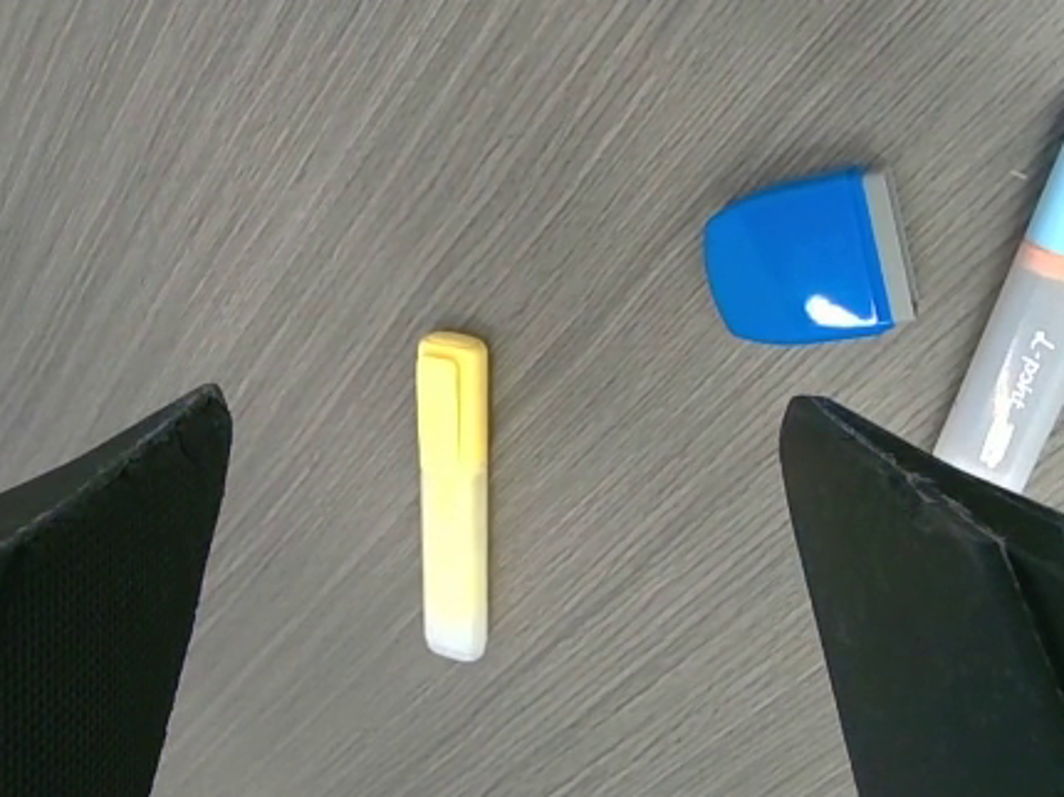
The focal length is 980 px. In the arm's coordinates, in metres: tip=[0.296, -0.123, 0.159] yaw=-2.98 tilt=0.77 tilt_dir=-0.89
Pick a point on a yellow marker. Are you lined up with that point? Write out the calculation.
Yellow marker: pixel (454, 365)
Spot straight below the gripper: (722, 258)
Gap right in the picture ≈ -0.086 m
Gap up in the picture ≈ -0.043 m
Picture right, in the arm's axes = (cos(yaw), sin(yaw)) = (cos(-2.98), sin(-2.98)) = (-0.987, -0.161)
Picture up, in the arm's axes = (-sin(yaw), cos(yaw)) = (0.161, -0.987)
Move = gap right * picture right + gap up * picture up = -0.086 * (-0.987, -0.161) + (-0.043) * (0.161, -0.987) = (0.078, 0.056) m
New position = tip + move = (0.296, -0.123) + (0.078, 0.056) = (0.374, -0.067) m
Length of the move = sqrt(0.078^2 + 0.056^2) = 0.096 m
Lined up (within 0.02 m)? 0.096 >= 0.02, so no
